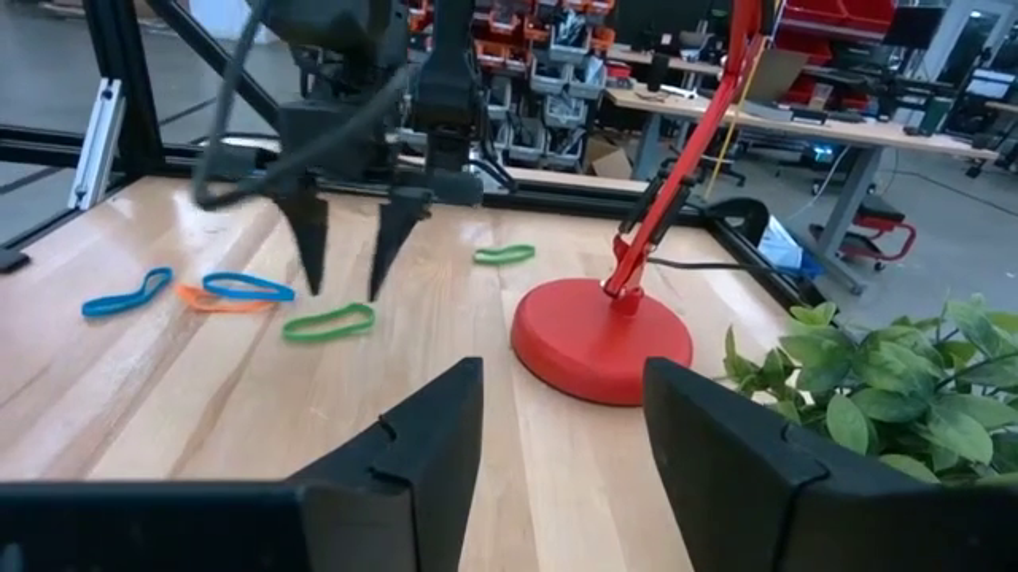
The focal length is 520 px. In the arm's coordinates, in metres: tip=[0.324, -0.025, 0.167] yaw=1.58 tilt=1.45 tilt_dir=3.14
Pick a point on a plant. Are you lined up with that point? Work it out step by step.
Plant: at (907, 386)
Going straight down, the gripper lands: below the picture
Error right in the picture ≈ 0.151 m
Error up in the picture ≈ 0.072 m
Picture right, in the arm's axes = (cos(yaw), sin(yaw)) = (cos(1.58), sin(1.58)) = (-0.009, 1.000)
Picture up, in the arm's axes = (-sin(yaw), cos(yaw)) = (-1.000, -0.009)
Move = error right × picture right + error up × picture up = 0.151 × (-0.009, 1.000) + 0.072 × (-1.000, -0.009) = (-0.073, 0.150) m
Goal = tip + move = (0.324, -0.025) + (-0.073, 0.150) = (0.251, 0.125) m
Length of the move = √((-0.073)² + 0.150²) = 0.167 m
Lined up (within 0.02 m)? 0.167 ≥ 0.02, so no
